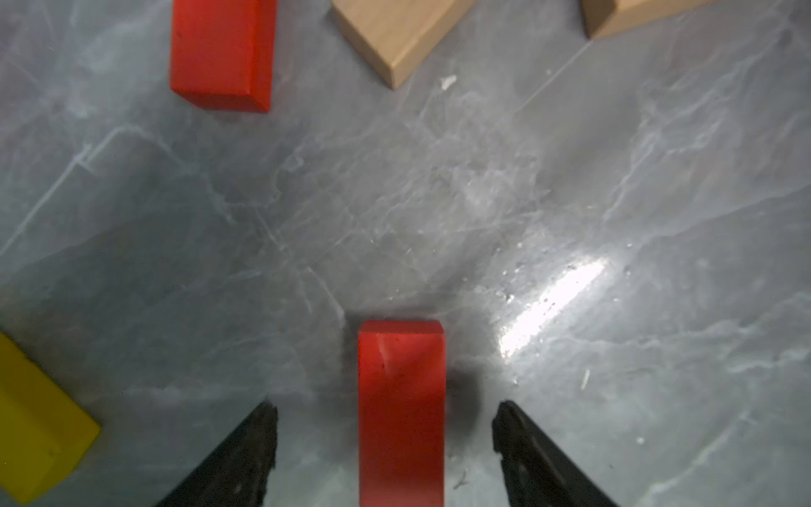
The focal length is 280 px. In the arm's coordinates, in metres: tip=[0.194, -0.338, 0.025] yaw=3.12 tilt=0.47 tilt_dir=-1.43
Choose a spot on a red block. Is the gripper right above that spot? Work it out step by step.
Red block: pixel (401, 408)
Where the gripper would land: (392, 415)
Gap right in the image ≈ 0.003 m
Gap up in the image ≈ 0.004 m
Image right, in the arm's axes = (cos(yaw), sin(yaw)) = (cos(3.12), sin(3.12)) = (-1.000, 0.022)
Image up, in the arm's axes = (-sin(yaw), cos(yaw)) = (-0.022, -1.000)
Move = gap right · image right + gap up · image up = 0.003 · (-1.000, 0.022) + 0.004 · (-0.022, -1.000) = (-0.003, -0.004) m
Goal = tip + move = (0.194, -0.338) + (-0.003, -0.004) = (0.191, -0.342) m
Length of the move = √((-0.003)² + (-0.004)²) = 0.005 m
Lined up (within 0.02 m)? 0.005 < 0.02, so yes
